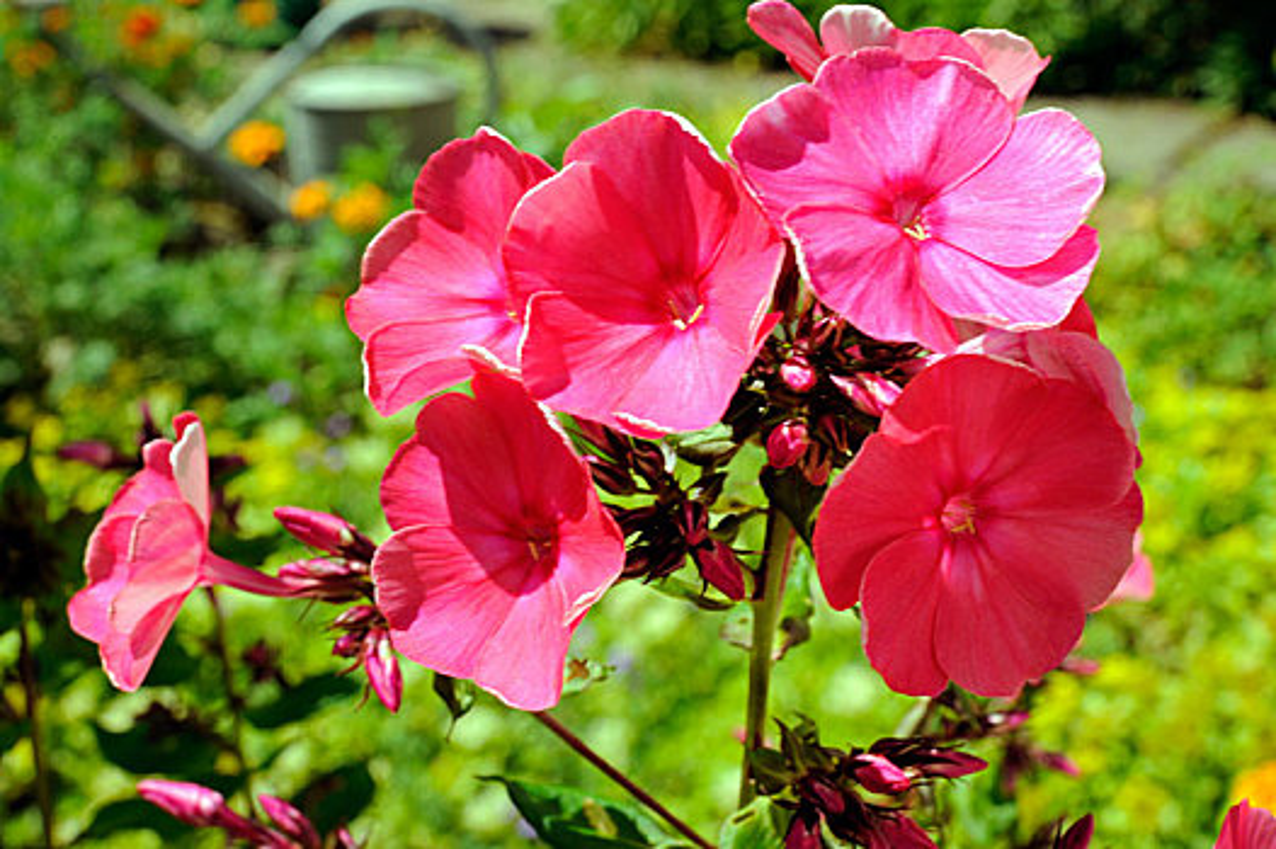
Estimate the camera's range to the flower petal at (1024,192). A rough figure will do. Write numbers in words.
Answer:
sixteen centimetres
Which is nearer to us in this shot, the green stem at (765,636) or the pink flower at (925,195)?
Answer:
the pink flower
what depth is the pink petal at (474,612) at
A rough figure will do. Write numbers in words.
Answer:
seventeen centimetres
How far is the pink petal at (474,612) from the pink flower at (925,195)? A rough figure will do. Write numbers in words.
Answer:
five centimetres
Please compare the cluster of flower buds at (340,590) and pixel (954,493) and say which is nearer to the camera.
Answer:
pixel (954,493)
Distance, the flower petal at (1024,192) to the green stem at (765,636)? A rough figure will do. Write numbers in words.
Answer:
five centimetres
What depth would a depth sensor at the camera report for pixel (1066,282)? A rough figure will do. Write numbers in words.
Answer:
sixteen centimetres
